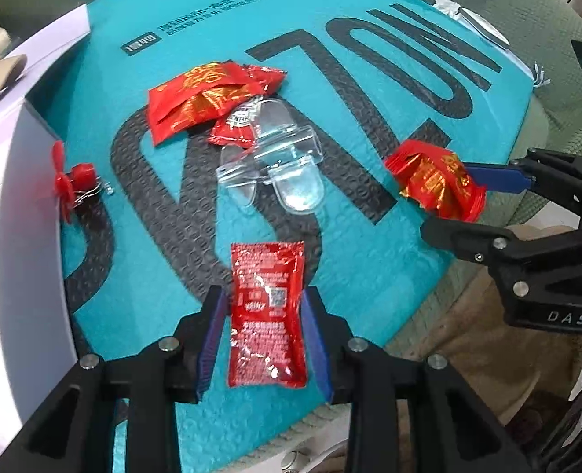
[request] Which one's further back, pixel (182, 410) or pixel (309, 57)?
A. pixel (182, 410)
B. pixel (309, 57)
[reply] B.
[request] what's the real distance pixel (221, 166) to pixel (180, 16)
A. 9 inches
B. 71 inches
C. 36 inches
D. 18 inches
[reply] A.
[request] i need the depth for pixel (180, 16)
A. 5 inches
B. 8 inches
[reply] B.
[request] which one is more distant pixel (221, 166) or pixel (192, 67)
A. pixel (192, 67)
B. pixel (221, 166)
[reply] A.
